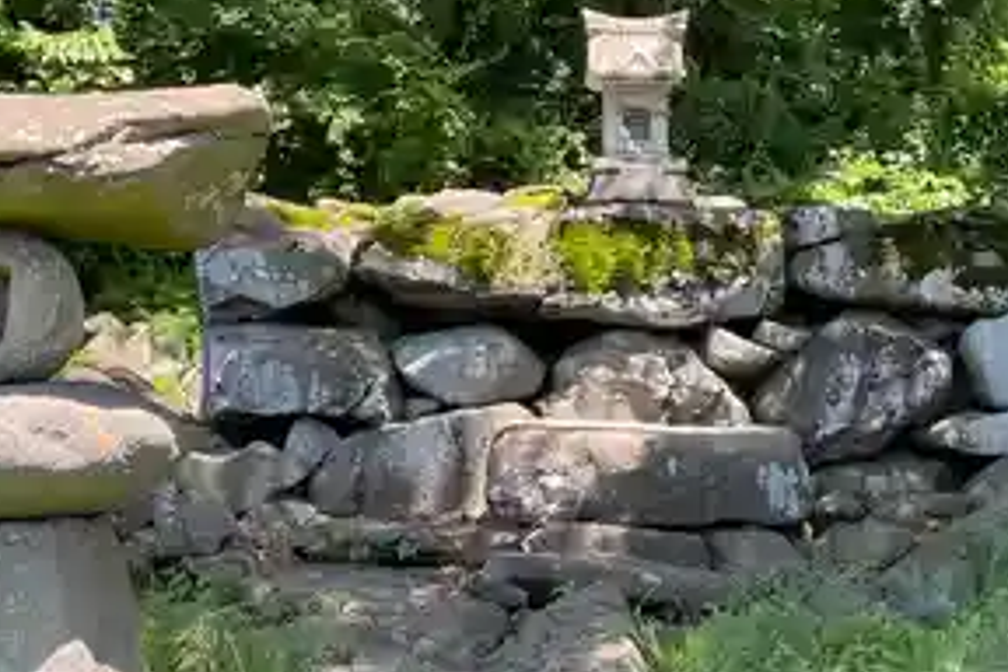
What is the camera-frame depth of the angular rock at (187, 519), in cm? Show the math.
Opposite edges: (150, 525), (235, 524)
Actual size parallel to the image plane ≈ 31.1 cm
Apparent size = √((235 − 150)² + (525 − 524)²) = 85 px
Focal length ≈ 1830 px
Distance from the camera = focal length × actual size ÷ apparent size = 1830 × 31.1 ÷ 85 = 669.6 cm
